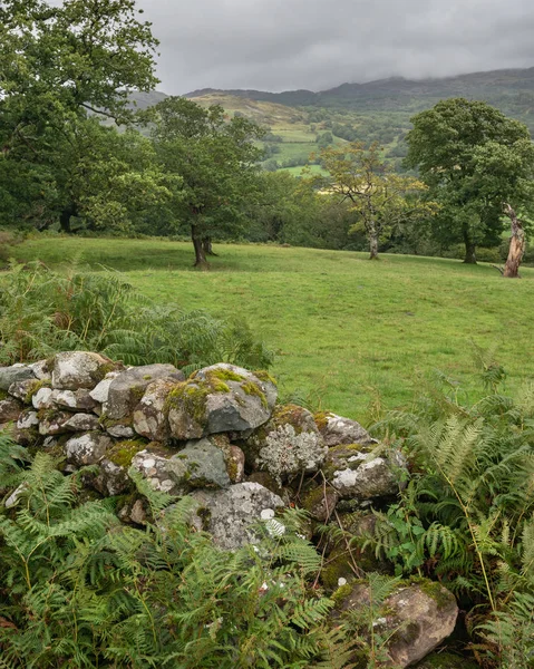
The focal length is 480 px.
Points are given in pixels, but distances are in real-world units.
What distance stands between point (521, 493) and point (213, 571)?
2.35 m

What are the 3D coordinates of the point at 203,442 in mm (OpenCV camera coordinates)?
(-548, 929, 4176)

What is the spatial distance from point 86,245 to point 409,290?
26.8 m

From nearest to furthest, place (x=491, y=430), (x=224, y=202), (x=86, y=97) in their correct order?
1. (x=491, y=430)
2. (x=86, y=97)
3. (x=224, y=202)

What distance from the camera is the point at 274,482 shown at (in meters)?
4.33

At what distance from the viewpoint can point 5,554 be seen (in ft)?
11.0

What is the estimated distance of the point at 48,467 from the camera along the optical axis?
4070 millimetres

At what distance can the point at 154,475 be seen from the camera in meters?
3.98

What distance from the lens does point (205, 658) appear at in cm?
279

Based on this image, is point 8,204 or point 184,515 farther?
point 8,204

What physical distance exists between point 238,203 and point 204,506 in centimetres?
3508

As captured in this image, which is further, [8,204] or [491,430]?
[8,204]

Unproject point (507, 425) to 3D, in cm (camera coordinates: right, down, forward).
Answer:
(234, 88, 470)

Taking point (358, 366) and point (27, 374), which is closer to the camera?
point (27, 374)

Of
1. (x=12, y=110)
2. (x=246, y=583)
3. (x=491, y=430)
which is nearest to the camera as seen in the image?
(x=246, y=583)

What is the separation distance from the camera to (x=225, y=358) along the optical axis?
7922mm

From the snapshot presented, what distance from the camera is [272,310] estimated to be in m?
20.8

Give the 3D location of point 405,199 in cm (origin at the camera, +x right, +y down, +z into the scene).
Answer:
(1288, -1262, 4506)

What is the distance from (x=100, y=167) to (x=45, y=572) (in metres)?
26.9

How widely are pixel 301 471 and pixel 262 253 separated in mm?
41926

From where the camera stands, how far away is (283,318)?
782 inches

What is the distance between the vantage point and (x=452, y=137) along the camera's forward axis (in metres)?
45.6

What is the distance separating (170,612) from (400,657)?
58.8 inches
